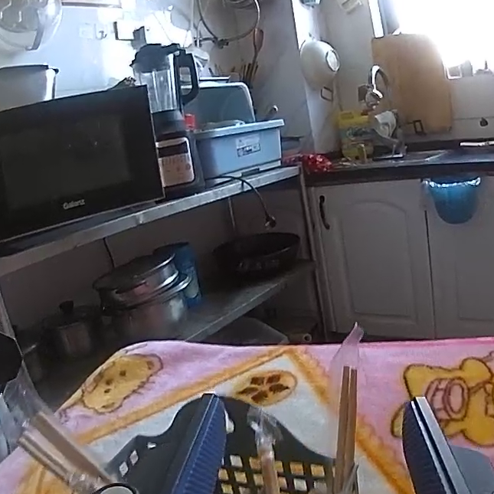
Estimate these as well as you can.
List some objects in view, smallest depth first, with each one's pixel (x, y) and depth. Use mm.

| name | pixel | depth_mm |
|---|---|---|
| wooden chopsticks | [44, 440] | 246 |
| wooden chopsticks | [348, 408] | 275 |
| metal cooking pot | [132, 283] | 1083 |
| metal cooking pot | [74, 332] | 1120 |
| metal cooking pot | [160, 316] | 1126 |
| black blender | [168, 73] | 1148 |
| blue plastic container | [455, 201] | 1370 |

